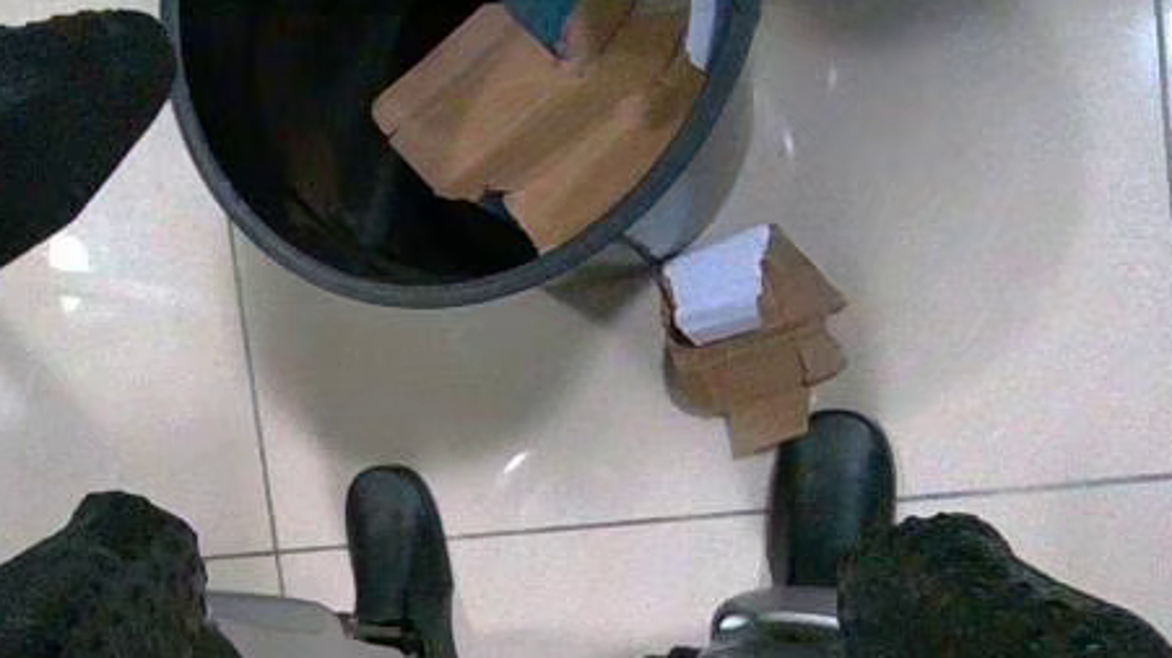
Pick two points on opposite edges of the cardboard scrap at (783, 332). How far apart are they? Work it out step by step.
Actual size ≈ 10.4 cm
Opposite edges: (682, 391), (844, 298)
Size in pixels = √((844 − 682)² + (391 − 298)²) = 187 px
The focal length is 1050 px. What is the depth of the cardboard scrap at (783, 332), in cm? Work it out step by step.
Depth = focal length × actual size / size in pixels = 1050 × 10.4 / 187 = 58.4 cm
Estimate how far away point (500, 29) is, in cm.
57.3
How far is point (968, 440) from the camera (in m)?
0.588
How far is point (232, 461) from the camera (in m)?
0.760
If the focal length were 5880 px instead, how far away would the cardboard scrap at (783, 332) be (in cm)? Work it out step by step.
Depth = focal length × actual size / size in pixels = 5880 × 10.4 / 187 = 327.0 cm
